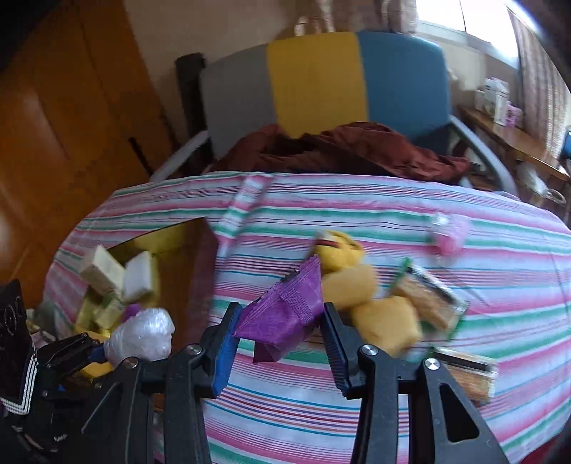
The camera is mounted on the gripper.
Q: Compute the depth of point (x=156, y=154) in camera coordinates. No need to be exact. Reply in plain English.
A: Close to 118 centimeters.
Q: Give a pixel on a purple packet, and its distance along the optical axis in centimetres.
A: (x=285, y=314), 10 centimeters
